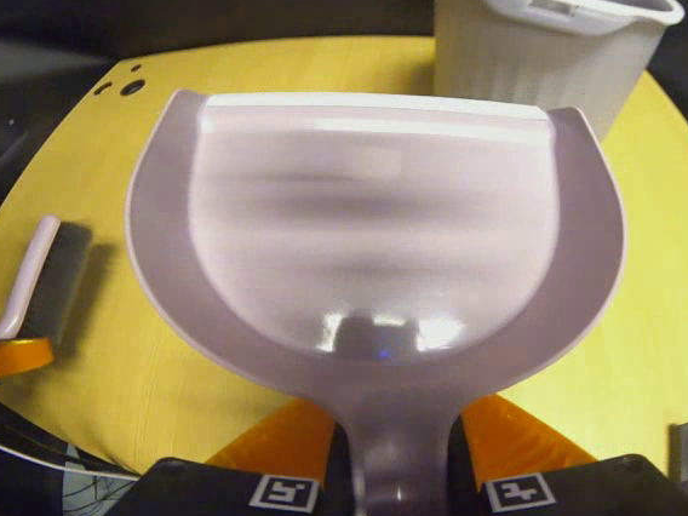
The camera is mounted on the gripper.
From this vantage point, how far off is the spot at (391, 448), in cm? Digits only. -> 9.9
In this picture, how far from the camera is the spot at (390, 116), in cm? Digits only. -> 16.4
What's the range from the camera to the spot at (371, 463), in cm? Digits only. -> 9.7
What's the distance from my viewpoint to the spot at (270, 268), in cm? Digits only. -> 16.0
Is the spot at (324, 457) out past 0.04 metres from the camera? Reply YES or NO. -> YES.
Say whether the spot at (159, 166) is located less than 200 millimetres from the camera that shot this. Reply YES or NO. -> YES.
